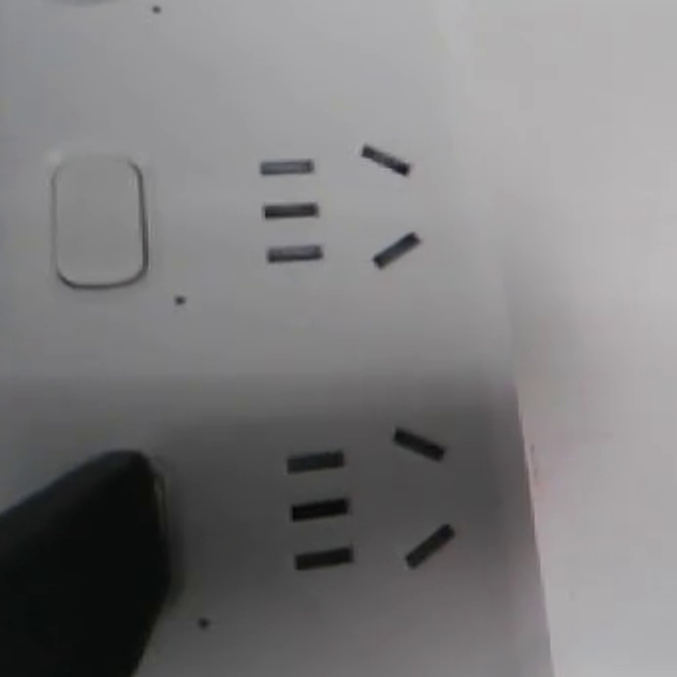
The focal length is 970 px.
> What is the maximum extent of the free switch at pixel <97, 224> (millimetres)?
17
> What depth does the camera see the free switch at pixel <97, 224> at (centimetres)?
12.2
